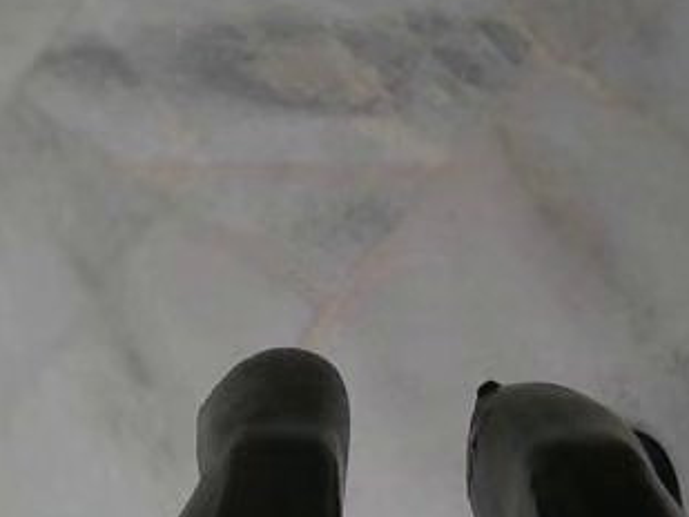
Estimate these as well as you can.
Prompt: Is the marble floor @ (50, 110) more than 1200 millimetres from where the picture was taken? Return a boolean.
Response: False

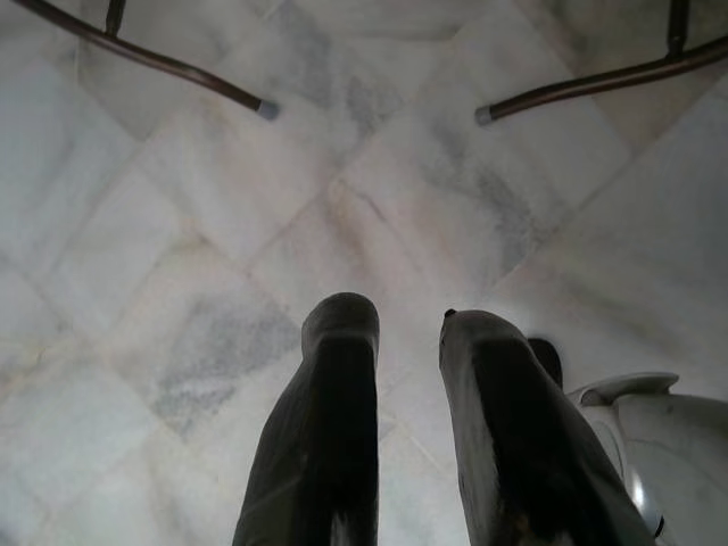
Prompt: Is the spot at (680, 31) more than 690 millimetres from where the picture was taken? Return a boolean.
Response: False

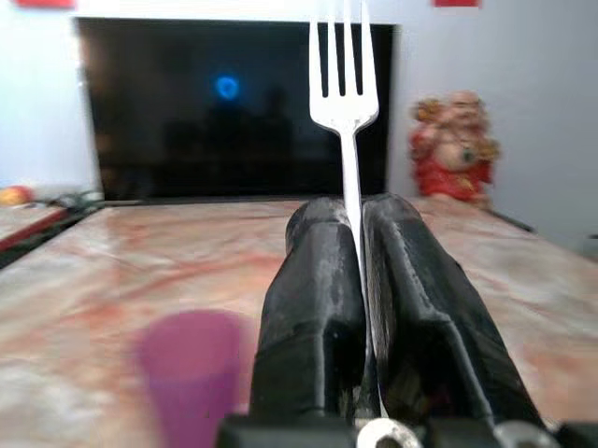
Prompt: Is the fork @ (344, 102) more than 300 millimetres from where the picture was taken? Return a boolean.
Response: False

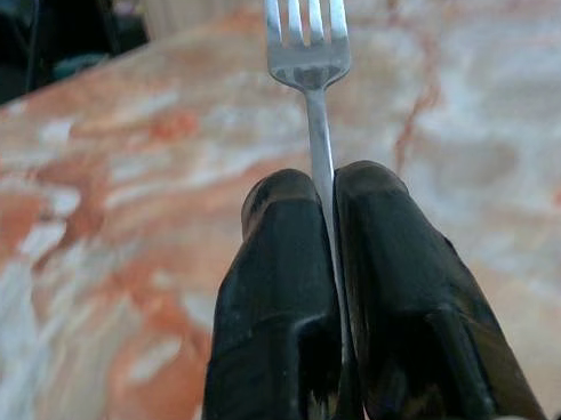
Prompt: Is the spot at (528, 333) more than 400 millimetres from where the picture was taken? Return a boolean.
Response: False

